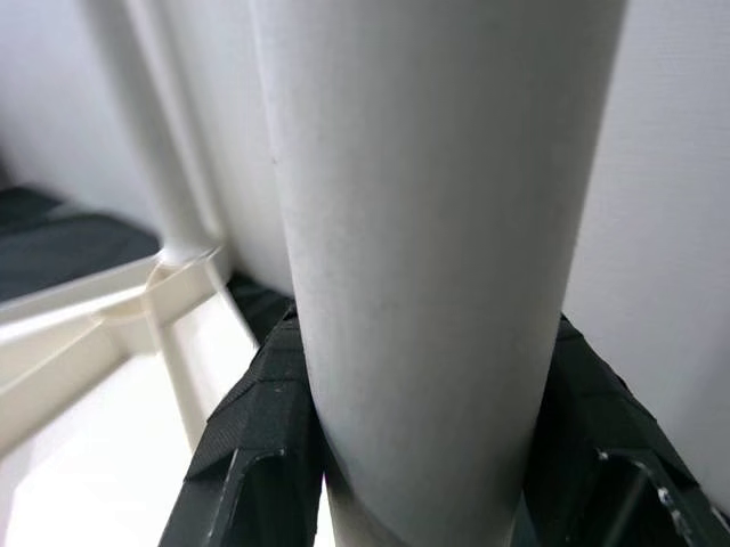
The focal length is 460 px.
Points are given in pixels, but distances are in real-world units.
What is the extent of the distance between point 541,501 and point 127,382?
11.63 inches

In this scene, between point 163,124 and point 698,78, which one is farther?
point 163,124

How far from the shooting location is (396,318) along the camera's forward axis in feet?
0.172

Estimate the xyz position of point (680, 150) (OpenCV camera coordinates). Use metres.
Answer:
(0.178, -0.063, 0.254)

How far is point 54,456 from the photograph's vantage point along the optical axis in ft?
0.848

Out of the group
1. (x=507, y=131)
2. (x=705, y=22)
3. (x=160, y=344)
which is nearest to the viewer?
(x=507, y=131)

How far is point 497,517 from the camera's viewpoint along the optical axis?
70mm

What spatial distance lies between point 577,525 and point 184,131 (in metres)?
0.443

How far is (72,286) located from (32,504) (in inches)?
6.69

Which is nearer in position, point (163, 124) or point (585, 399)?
point (585, 399)

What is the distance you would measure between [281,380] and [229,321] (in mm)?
286

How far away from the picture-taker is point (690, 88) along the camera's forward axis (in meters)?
0.237

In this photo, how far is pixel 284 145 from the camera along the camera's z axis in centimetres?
5.3

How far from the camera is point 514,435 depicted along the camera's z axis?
0.063m

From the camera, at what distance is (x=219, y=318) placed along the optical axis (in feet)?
1.128

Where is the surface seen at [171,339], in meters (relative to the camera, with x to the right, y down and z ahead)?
(-0.135, 0.053, 0.332)

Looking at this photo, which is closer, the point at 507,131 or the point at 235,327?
the point at 507,131

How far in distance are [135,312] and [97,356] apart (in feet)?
0.137

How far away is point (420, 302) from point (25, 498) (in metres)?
0.283

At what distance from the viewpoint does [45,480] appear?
246 millimetres

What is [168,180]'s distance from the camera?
0.417 m

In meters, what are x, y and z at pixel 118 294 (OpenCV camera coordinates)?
(-0.187, 0.023, 0.357)

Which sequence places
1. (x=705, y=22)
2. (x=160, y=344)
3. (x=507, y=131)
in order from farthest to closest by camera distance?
1. (x=160, y=344)
2. (x=705, y=22)
3. (x=507, y=131)
